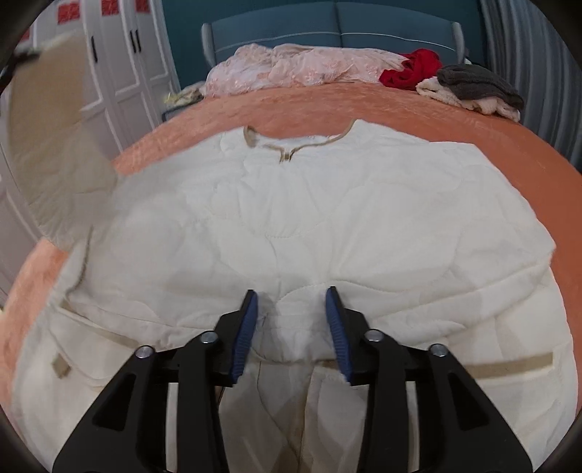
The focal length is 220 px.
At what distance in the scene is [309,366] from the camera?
0.094 metres

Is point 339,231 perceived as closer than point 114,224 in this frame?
Yes

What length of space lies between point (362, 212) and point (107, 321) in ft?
0.665

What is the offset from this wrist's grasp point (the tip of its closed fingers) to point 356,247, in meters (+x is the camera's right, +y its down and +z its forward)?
(0.041, -0.029, 0.009)

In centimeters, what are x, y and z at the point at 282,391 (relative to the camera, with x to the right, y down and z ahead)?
(-0.4, 7.3, 8.7)

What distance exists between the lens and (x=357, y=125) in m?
0.282

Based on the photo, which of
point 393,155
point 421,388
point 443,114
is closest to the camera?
point 421,388

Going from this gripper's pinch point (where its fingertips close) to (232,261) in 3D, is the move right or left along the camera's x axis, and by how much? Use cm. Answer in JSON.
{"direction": "left", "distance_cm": 4.0}

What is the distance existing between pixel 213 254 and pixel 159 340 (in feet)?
0.233

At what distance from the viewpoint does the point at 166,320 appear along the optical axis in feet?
0.366

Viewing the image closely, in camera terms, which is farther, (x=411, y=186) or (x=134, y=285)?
(x=411, y=186)

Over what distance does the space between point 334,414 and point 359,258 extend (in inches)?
3.55

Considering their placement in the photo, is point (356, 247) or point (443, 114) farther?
point (443, 114)

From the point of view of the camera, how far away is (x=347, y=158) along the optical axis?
8.76 inches

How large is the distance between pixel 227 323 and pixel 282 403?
4.7 cm

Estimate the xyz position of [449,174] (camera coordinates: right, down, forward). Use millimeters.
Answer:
(155, -60, 172)

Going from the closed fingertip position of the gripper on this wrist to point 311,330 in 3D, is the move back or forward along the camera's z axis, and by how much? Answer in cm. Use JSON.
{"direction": "back", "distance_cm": 2.3}

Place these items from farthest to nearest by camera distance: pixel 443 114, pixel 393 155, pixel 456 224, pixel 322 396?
pixel 443 114 → pixel 393 155 → pixel 456 224 → pixel 322 396

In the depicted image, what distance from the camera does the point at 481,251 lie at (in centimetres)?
11.1

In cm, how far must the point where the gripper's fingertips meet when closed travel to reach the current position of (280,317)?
1.8

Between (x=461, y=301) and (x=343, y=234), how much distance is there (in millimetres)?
89

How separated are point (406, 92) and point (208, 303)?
1035 mm

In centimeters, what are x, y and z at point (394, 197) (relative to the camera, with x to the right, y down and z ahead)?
(8.2, -3.1, 16.1)

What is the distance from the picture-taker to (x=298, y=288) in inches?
4.95

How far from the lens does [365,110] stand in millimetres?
448

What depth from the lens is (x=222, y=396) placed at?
3.33 inches

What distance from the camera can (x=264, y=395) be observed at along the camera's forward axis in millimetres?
86
